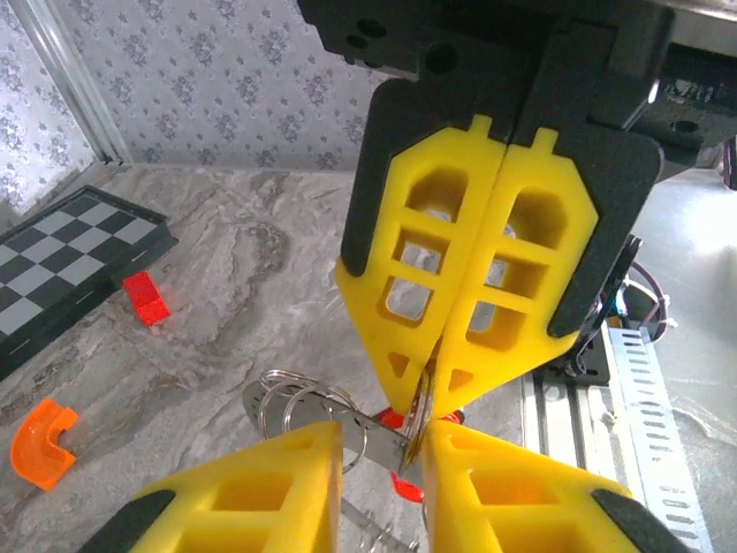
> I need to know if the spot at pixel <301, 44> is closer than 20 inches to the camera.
No
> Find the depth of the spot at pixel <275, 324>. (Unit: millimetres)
Estimated at 505 millimetres.
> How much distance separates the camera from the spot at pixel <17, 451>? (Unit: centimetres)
The depth is 39.8 centimetres.
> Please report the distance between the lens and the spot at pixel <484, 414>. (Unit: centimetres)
The depth is 41.3 centimetres.
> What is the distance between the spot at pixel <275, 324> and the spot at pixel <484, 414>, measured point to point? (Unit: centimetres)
Just about 24.1 centimetres.
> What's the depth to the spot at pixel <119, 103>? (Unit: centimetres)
Its depth is about 79.1 centimetres.
